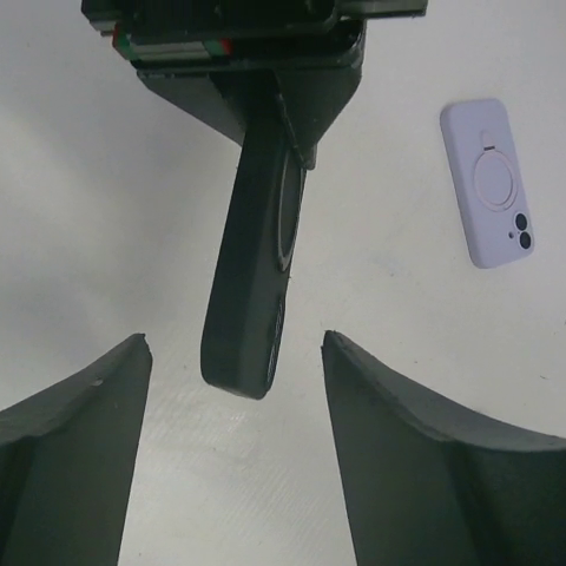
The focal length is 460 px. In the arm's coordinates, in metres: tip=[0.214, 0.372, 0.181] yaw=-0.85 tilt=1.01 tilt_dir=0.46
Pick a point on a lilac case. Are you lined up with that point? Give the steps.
Lilac case: at (482, 159)
Going straight down, the gripper lands at: (235, 343)
Offset right in the image ≈ 0.300 m
Offset up in the image ≈ 0.153 m
Image right, in the arm's axes = (cos(yaw), sin(yaw)) = (cos(-0.85), sin(-0.85)) = (0.660, -0.751)
Image up, in the arm's axes = (-sin(yaw), cos(yaw)) = (0.751, 0.660)
Move = offset right · image right + offset up · image up = 0.300 · (0.660, -0.751) + 0.153 · (0.751, 0.660) = (0.313, -0.124) m
Target = tip + move = (0.214, 0.372) + (0.313, -0.124) = (0.527, 0.248) m
Distance to move = √(0.313² + (-0.124)²) = 0.337 m
Lined up (within 0.02 m)? 0.337 ≥ 0.02, so no
